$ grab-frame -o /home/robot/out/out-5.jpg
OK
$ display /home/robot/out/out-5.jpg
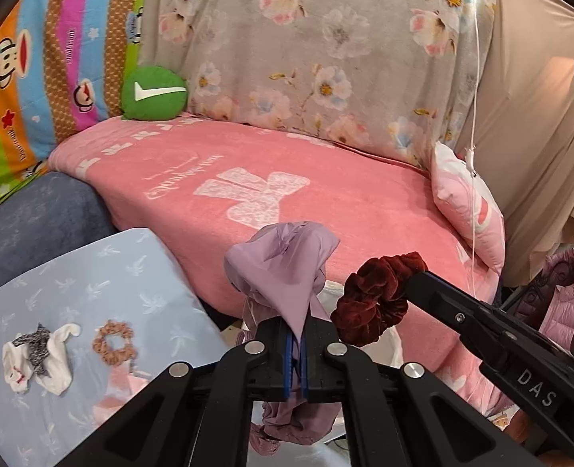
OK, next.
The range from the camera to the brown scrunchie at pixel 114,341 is 27cm.
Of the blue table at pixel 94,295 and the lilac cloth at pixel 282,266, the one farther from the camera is the blue table.
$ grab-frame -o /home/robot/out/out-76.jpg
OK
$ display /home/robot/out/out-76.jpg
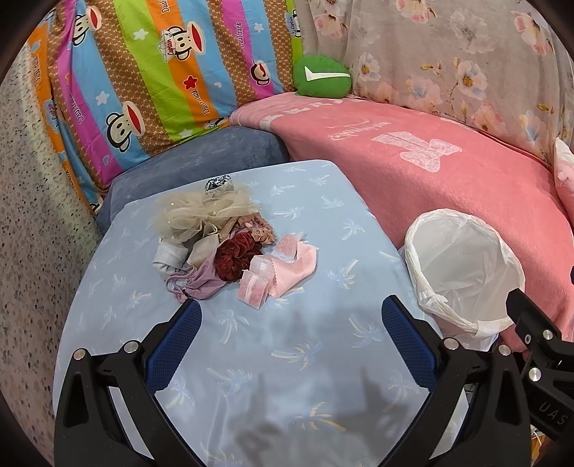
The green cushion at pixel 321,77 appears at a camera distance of 103cm.
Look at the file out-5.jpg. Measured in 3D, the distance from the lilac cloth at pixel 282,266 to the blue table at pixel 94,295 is 40cm.
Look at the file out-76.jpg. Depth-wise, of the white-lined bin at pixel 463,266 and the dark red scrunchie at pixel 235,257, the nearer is the dark red scrunchie.
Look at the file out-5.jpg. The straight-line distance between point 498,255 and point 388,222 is 43cm.
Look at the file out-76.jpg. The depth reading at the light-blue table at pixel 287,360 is 22cm.
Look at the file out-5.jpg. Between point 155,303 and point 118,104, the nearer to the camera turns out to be point 155,303.
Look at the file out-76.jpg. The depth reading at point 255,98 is 104cm.
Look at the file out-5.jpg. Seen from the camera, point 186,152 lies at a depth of 71cm.
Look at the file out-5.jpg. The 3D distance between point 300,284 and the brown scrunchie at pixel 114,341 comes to 34cm.
